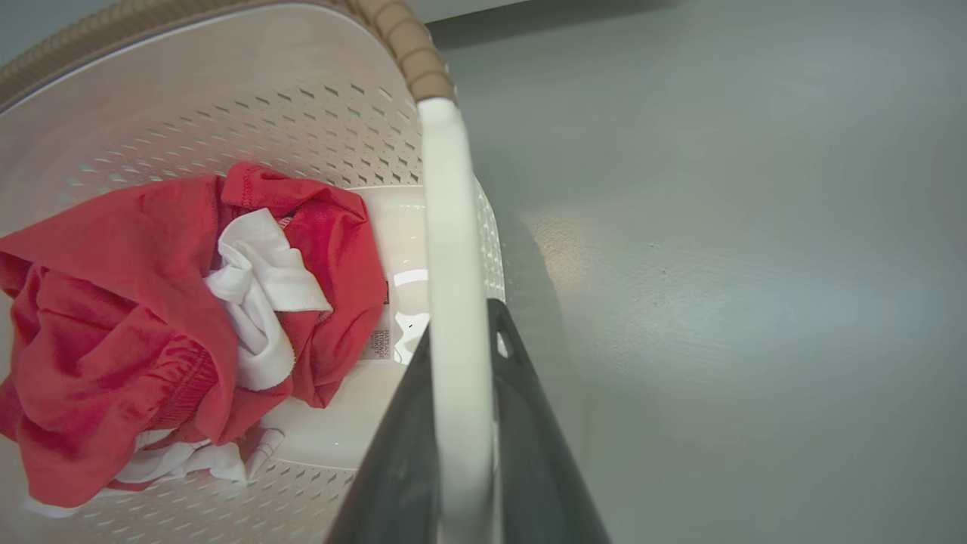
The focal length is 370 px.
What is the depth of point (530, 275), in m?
0.224
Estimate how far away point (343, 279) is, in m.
0.218
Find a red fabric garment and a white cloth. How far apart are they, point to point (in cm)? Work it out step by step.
Red fabric garment: pixel (125, 344), depth ≈ 16.0 cm
White cloth: pixel (263, 284), depth ≈ 18.7 cm
Offset in the image plane ≈ 5.5 cm
Depth offset = 18.7 − 16.0 = 2.7 cm
Total distance = √(offset in the image plane² + depth offset²) = √(5.5² + 2.7²) = 6.1 cm
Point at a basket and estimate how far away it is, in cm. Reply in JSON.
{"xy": [176, 88], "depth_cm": 15.4}
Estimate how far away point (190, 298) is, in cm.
17.0
